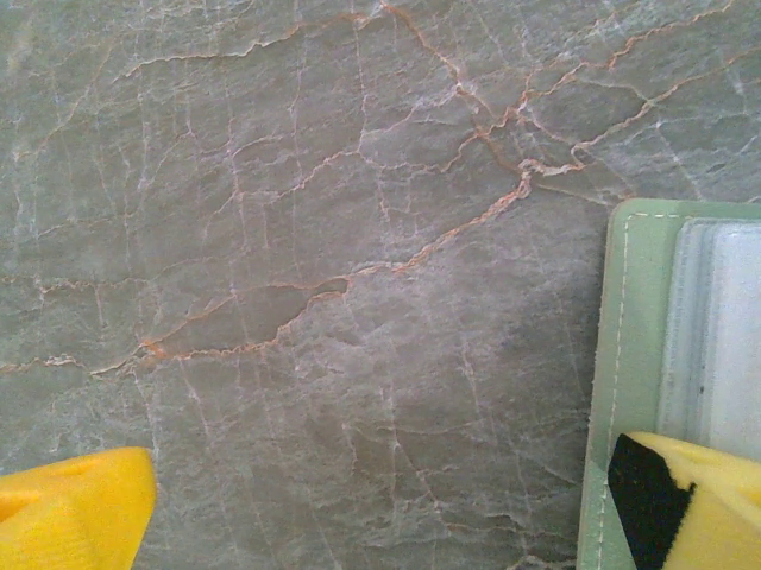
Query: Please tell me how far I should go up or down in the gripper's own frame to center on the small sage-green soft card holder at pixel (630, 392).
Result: Up by 0.7 cm
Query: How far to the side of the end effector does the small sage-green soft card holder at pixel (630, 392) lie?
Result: Right by 5.4 cm
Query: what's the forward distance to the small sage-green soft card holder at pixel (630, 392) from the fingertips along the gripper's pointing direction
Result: ~1.3 cm
